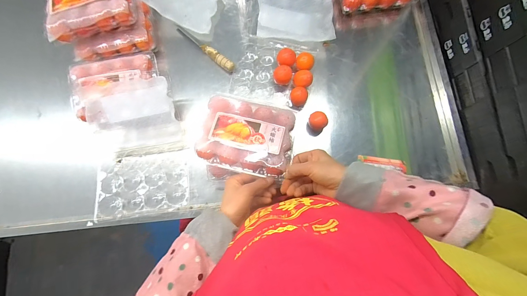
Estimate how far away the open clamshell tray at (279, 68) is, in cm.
57.8
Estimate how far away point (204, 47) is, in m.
0.59
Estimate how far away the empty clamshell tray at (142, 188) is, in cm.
53.2
